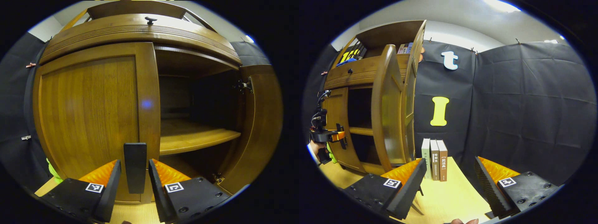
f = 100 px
### What's the depth to the inner shelf @ (197, 138)?
Around 226 millimeters.

### What's the depth to the point at (167, 113)?
Around 525 millimeters.

### What's the depth to the point at (103, 84)?
Around 141 millimeters.

